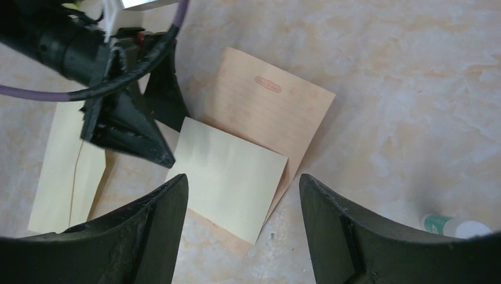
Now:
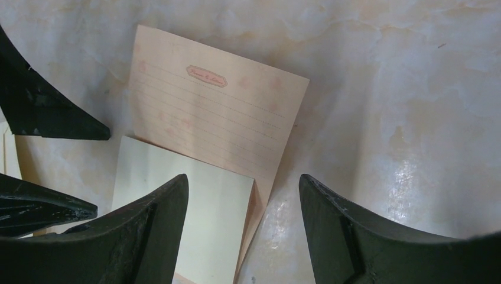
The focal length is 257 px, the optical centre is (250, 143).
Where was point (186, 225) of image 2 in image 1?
[228, 188]
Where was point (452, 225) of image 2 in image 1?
[418, 203]
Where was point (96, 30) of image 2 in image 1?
[191, 47]
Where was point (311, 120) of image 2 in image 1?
[333, 125]
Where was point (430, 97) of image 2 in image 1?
[410, 120]
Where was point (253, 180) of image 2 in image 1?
[287, 158]
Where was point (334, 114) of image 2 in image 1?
[349, 123]
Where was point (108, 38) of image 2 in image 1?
[199, 53]
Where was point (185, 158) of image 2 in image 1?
[239, 139]
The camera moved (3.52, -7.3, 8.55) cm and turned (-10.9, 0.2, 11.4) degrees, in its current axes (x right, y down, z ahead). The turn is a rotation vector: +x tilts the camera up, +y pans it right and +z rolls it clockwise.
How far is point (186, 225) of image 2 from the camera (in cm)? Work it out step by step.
In image 1: (228, 188)
Lens distortion: small
With the camera's turn undone = (228, 188) rotated by (10.9, -0.2, -11.4) degrees = (232, 142)
Shift in y = 142 − 225 = -83 px
Pixels from centre = 142 − 143 = -1 px
Depth = (focal length × move down − pixels from centre × move ahead) / shift = (257 × (-7.3) − (-1) × 8.55) / (-83) = (-1876.1 − (-8.55)) / (-83) = -1867.55 / (-83) = 22.5 cm
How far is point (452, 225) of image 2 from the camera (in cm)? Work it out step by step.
In image 1: (418, 203)
Lens distortion: small
With the camera's turn undone = (418, 203) rotated by (10.9, -0.2, -11.4) degrees = (418, 120)
Shift in y = 120 − 225 = -105 px
Pixels from centre = 120 − 143 = -23 px
Depth = (focal length × move down − pixels from centre × move ahead) / shift = (257 × (-7.3) − (-23) × 8.55) / (-105) = (-1876.1 − (-196.65)) / (-105) = -1679.45 / (-105) = 16.0 cm
